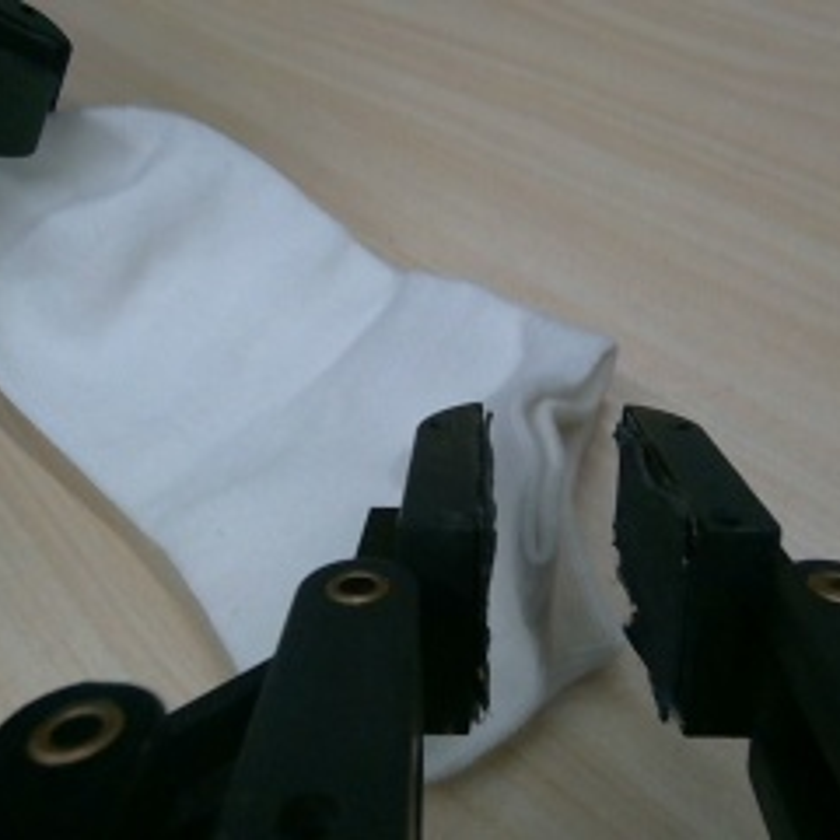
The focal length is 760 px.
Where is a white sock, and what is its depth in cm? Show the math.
Location: (222, 355)
Edges: (192, 586), (370, 252)
Span in pixels = √((370 − 192)² + (586 − 252)²) = 378 px
True span ≈ 8.0 cm
Distance = focal length × true span / span in pixels = 760 × 8.0 / 378 = 16.1 cm
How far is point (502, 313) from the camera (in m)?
0.146
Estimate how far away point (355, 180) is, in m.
0.203
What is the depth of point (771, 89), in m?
0.205
